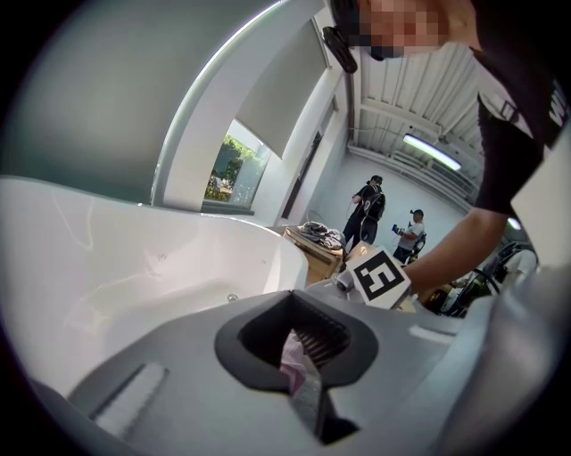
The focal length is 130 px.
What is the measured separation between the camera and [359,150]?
257.3 cm

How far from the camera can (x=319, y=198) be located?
2.514 m

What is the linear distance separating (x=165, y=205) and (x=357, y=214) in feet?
6.986

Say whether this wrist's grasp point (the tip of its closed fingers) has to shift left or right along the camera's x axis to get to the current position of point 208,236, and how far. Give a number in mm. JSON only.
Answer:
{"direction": "left", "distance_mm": 433}

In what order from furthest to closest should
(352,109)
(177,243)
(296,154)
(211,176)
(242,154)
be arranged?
(352,109), (296,154), (242,154), (211,176), (177,243)

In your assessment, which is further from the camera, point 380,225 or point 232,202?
point 380,225

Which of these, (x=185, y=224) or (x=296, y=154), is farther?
(x=296, y=154)

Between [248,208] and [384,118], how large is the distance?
2.774 meters

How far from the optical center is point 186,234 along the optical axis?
538mm

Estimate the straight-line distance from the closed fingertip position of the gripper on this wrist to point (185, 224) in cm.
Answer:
62.9

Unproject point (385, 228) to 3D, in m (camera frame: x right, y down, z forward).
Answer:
(2.300, 0.027, 2.757)

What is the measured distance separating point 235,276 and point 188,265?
0.964 ft

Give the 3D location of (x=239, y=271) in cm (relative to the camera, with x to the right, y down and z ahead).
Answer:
(-30.7, 27.7, 79.2)

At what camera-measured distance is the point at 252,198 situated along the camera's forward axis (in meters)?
1.437

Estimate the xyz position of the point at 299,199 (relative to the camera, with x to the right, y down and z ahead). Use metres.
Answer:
(0.173, -0.451, 2.091)

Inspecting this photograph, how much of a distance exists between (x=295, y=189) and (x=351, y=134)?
2034 millimetres

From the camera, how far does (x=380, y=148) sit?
2.553 m

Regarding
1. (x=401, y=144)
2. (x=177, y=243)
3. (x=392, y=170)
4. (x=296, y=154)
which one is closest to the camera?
(x=177, y=243)

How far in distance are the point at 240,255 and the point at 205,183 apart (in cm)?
46.3

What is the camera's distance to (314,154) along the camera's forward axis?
195.4cm

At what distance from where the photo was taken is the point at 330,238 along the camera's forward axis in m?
1.108

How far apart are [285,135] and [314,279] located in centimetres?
129.7

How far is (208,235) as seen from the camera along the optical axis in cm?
64.6

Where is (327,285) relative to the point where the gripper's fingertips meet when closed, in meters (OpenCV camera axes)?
(0.059, 0.045, 0.101)

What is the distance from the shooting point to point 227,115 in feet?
1.591

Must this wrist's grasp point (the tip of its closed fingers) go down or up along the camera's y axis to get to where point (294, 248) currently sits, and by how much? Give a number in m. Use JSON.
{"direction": "down", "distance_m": 0.070}

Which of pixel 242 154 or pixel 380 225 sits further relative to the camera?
pixel 380 225
